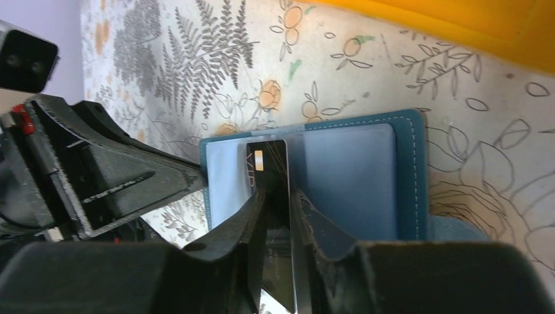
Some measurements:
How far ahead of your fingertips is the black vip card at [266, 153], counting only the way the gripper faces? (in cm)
1.8 cm
